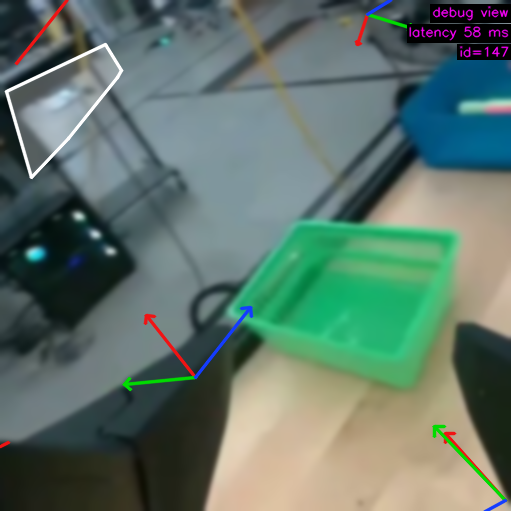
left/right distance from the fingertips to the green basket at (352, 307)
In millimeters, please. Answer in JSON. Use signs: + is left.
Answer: {"left_mm": -35}
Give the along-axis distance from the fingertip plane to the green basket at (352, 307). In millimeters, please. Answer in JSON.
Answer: {"estimate_mm": 253}
